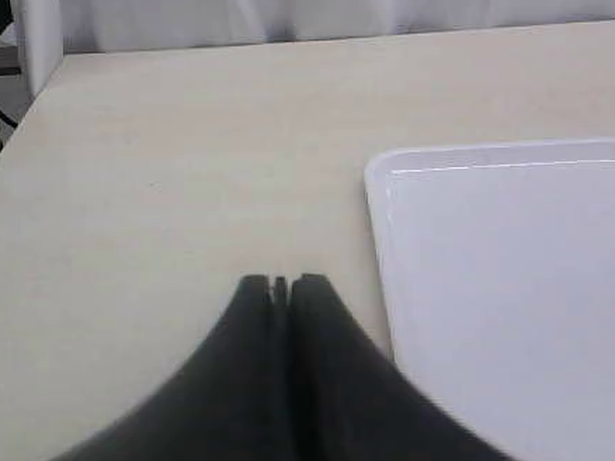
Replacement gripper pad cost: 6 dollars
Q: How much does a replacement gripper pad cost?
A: A replacement gripper pad costs 6 dollars.
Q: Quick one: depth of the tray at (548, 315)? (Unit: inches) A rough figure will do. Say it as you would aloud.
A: Fourteen inches.
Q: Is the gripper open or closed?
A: Closed, or nearly so
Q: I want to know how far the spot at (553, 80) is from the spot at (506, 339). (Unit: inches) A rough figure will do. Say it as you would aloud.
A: Twelve inches.
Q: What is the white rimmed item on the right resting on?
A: The pale tabletop
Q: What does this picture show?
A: A dark gripper points over a pale tabletop with a white, shallow, rimmed tray on the right and pale fabric behind the table.
